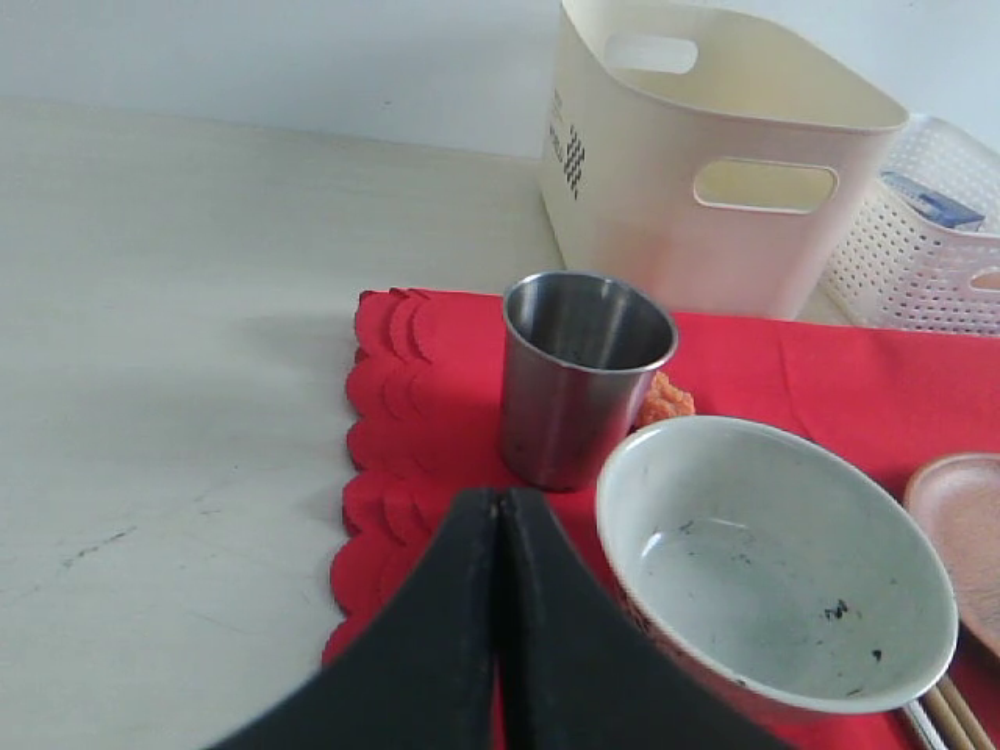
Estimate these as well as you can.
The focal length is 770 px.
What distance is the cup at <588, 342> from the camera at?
0.358 metres.
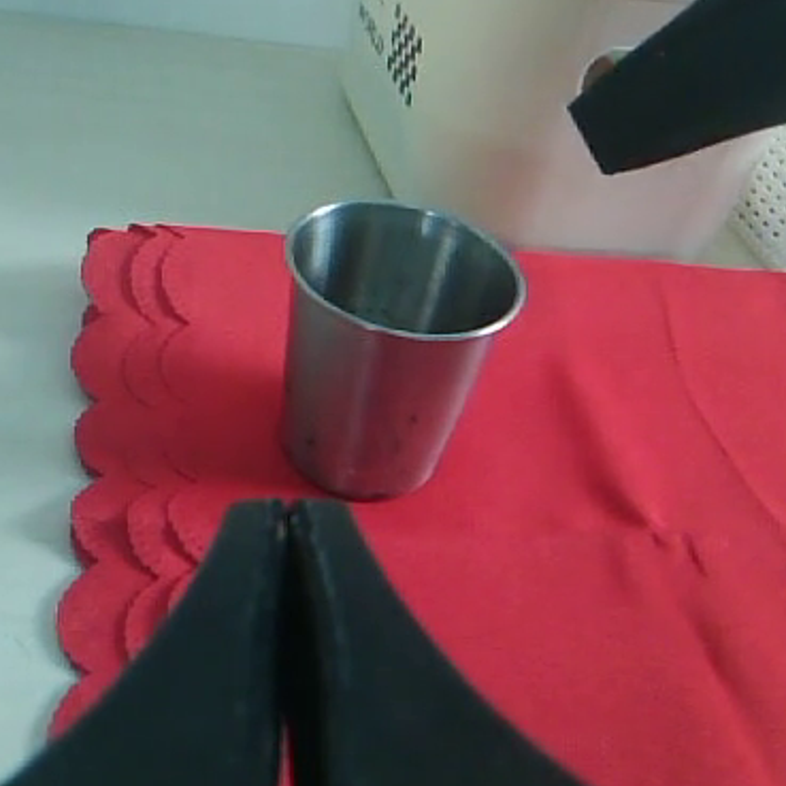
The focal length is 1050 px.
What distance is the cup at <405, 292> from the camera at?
0.360 metres.
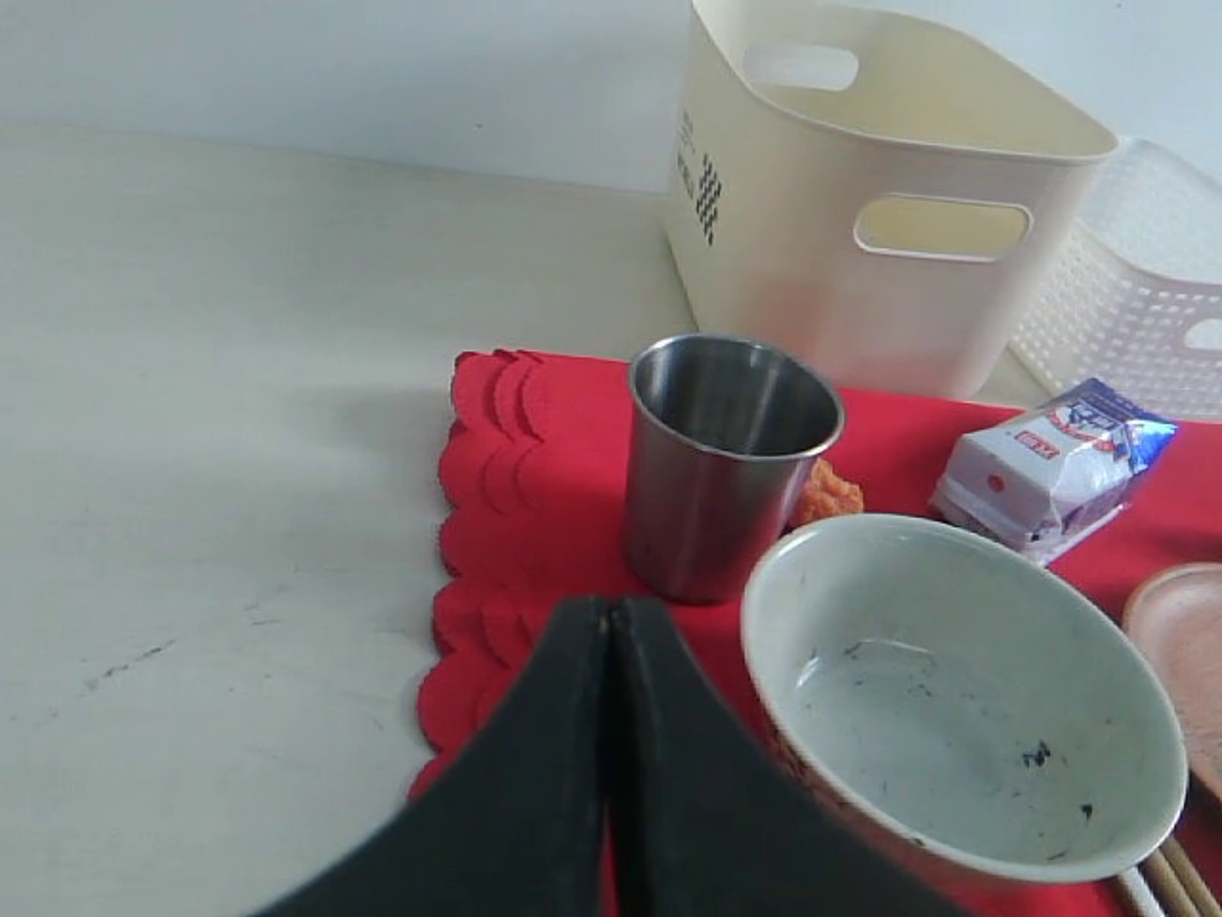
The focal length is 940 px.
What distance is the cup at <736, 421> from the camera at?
0.358 metres.
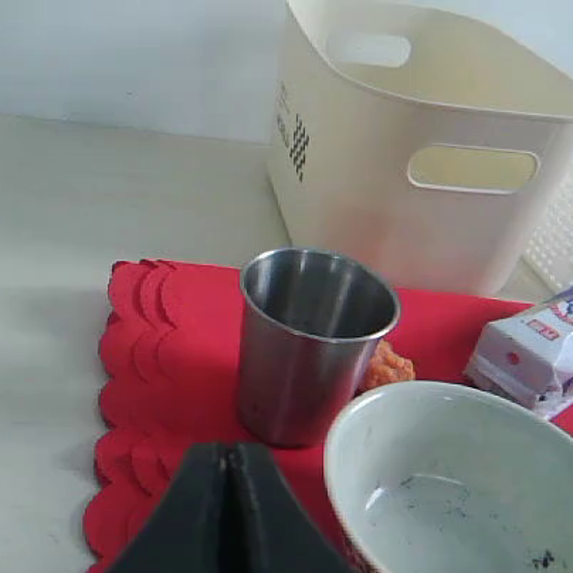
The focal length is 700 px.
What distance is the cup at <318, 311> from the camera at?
0.358 metres.
